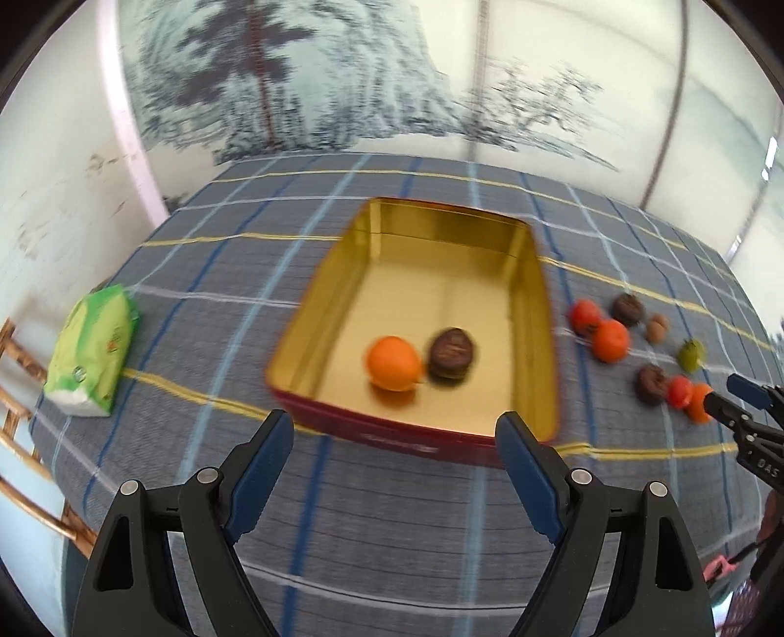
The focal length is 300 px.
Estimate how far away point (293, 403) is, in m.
0.16
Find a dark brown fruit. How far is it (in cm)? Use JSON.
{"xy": [451, 348], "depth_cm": 21.2}
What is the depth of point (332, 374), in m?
0.22
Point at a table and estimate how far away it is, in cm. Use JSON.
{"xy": [373, 529], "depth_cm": 15.5}
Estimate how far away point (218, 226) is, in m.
0.37
